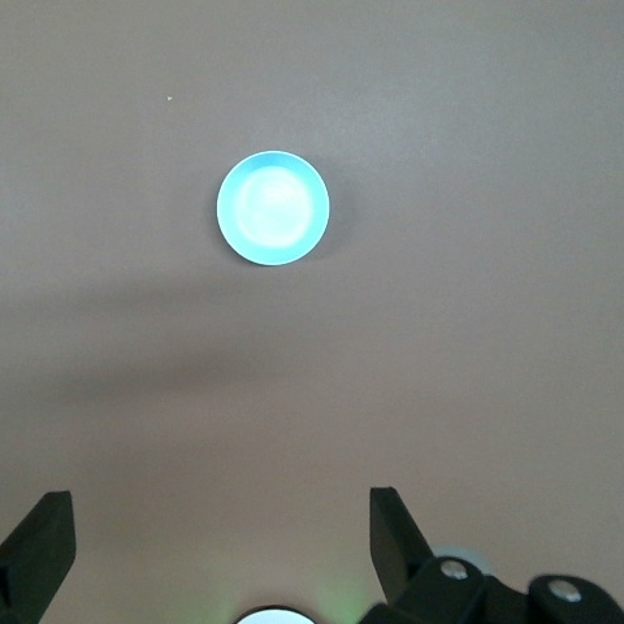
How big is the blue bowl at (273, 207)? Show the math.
Physical size: about 12.4 cm
Edge pixels: (273, 151), (273, 265)
Size in pixels = 265 - 151 = 114 px
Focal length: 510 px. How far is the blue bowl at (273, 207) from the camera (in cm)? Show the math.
Depth = focal length * physical size / size in pixels = 510 * 12.4 / 114 = 55.5 cm
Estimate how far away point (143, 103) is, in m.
0.561
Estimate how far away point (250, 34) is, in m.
0.542
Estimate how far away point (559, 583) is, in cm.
9.6
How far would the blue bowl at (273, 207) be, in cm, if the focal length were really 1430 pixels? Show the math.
Depth = focal length * physical size / size in pixels = 1430 * 12.4 / 114 = 155.5 cm
